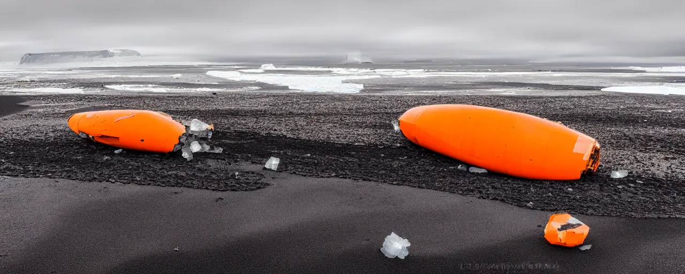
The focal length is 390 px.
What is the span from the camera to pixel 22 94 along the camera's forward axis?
13867mm

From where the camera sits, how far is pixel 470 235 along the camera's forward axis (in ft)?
10.7

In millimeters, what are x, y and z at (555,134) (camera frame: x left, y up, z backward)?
(-2305, 32, -4207)

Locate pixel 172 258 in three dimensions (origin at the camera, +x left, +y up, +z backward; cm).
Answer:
(126, -90, -289)

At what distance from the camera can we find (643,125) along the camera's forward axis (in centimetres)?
788

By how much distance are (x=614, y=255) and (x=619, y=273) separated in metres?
0.24

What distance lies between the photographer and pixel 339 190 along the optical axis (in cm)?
422

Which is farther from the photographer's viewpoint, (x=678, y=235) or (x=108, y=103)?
(x=108, y=103)

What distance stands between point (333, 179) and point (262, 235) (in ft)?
4.84

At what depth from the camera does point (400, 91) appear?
16.2m

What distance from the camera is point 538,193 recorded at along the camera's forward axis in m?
4.02

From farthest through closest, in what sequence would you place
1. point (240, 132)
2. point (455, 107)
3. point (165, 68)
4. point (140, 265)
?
point (165, 68) → point (240, 132) → point (455, 107) → point (140, 265)

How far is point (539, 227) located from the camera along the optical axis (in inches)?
133

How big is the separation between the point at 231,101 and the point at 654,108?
11.9m

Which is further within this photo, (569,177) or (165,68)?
(165,68)

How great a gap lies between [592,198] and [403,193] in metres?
1.89

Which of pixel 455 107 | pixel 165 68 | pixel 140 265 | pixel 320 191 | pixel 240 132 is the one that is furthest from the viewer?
pixel 165 68

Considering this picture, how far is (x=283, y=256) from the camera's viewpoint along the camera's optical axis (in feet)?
9.59

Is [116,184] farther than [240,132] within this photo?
No

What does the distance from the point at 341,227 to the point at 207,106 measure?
8452mm

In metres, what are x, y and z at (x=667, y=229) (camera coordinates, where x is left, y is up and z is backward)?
(-2.76, -0.79, -3.30)

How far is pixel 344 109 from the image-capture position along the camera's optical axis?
9.98 meters

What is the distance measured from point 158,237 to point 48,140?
4507mm
